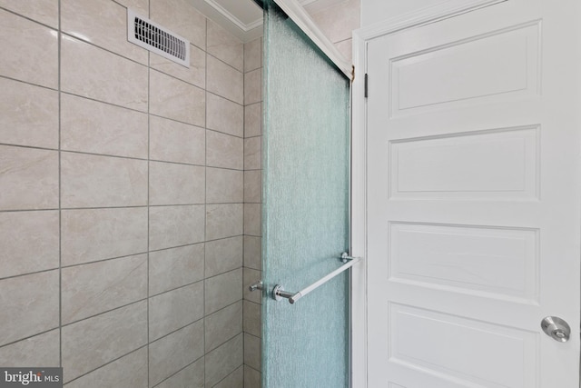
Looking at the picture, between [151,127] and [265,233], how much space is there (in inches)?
37.9

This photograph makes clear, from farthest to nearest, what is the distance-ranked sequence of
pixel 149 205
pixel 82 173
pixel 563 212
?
1. pixel 149 205
2. pixel 82 173
3. pixel 563 212

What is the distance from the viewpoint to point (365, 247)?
4.10ft

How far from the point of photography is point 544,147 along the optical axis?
90 centimetres

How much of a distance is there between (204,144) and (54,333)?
3.56 ft

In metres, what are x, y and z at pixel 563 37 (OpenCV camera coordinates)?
(0.92, -0.53, 0.87)

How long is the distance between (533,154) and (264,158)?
3.14 feet

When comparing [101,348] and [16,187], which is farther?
[101,348]

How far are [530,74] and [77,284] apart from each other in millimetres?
1897

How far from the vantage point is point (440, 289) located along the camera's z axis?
42.4 inches

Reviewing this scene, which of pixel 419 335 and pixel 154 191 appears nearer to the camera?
pixel 419 335

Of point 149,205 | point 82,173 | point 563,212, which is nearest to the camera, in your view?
point 563,212

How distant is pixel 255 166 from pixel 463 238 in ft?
4.15

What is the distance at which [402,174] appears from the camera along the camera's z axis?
1.15 metres

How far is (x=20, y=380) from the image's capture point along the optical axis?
3.07 feet

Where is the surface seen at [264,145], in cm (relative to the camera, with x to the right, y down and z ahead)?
(-7, -13, 73)

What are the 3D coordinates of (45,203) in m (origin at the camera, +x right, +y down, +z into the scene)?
(-0.92, 0.03, 0.97)

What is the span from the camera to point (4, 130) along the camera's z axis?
34.6 inches

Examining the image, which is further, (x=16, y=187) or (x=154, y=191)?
(x=154, y=191)

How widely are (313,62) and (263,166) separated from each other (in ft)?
1.72

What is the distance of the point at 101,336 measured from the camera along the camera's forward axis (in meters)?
1.12

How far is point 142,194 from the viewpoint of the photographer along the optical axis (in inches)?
50.0

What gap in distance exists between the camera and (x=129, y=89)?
1210mm
